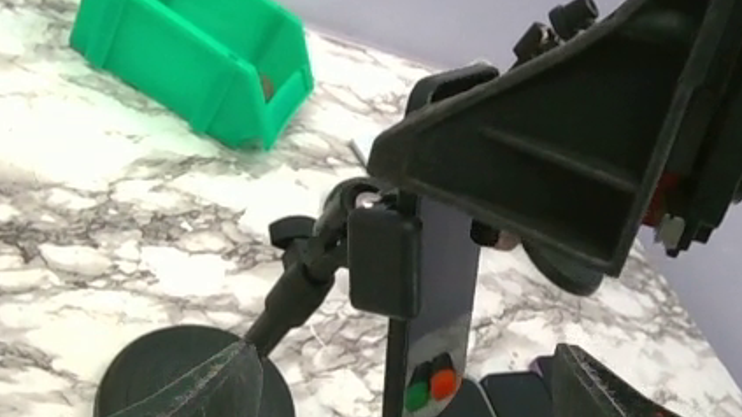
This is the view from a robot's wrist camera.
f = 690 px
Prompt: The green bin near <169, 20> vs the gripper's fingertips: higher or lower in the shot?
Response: Higher

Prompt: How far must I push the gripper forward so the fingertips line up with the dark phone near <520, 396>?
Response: 20.1 cm

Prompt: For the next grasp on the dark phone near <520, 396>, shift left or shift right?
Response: Right

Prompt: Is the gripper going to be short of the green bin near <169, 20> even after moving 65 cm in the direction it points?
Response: No

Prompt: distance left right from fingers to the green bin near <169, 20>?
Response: Left by 18.5 cm

